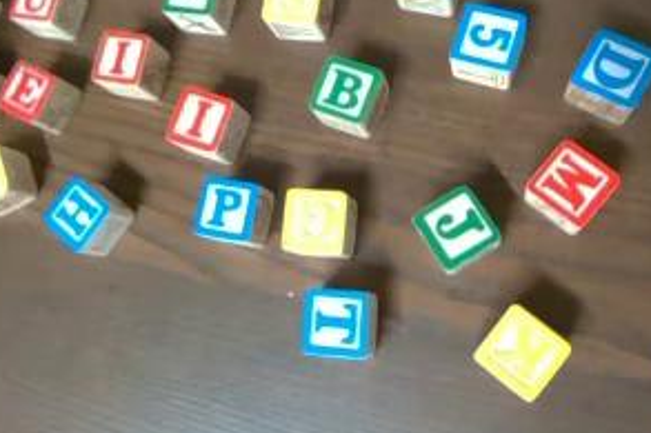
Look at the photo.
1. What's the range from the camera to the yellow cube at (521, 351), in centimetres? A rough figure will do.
Looks like 31cm.
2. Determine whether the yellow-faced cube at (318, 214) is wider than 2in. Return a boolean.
False
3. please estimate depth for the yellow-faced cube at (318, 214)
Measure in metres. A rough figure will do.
It's about 0.35m away.
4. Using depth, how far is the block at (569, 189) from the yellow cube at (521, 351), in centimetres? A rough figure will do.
Estimated: 7cm.
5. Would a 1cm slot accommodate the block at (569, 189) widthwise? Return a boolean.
False
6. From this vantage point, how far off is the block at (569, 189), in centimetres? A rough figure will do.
Approximately 32cm.
